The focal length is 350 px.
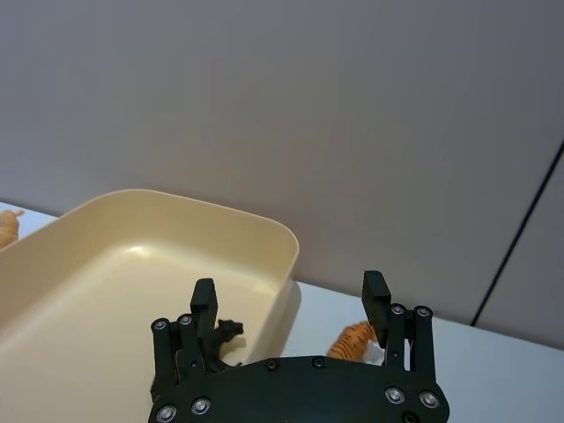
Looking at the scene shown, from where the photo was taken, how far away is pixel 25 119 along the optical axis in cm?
41.9

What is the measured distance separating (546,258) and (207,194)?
0.345m

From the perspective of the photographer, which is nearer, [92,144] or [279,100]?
[279,100]

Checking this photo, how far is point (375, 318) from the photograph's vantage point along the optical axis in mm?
157

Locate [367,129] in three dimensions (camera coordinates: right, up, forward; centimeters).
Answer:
(7.5, 7.2, 30.3)

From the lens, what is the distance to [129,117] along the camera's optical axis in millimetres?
373

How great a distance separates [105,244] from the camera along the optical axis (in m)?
0.411

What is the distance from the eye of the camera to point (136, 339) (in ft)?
1.103

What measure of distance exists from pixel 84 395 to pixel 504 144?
0.410 meters

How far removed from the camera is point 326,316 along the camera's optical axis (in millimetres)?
373

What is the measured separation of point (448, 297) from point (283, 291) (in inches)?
7.45

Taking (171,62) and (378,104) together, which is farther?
(171,62)

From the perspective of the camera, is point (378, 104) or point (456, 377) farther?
point (456, 377)

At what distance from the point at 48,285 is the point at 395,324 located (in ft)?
1.160

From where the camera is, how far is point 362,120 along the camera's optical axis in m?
0.300

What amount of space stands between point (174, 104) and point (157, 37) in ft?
0.202

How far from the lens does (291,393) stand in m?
0.104

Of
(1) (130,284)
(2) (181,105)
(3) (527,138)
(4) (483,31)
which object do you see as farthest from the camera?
(1) (130,284)

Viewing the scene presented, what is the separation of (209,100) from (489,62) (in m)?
0.236

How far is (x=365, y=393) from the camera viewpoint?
10.3cm

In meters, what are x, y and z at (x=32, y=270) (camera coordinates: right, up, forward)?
(-0.242, -0.057, 0.334)

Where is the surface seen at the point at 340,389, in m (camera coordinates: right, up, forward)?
(0.018, -0.054, 0.105)

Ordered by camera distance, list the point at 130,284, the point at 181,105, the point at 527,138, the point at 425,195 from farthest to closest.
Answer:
1. the point at 130,284
2. the point at 181,105
3. the point at 425,195
4. the point at 527,138
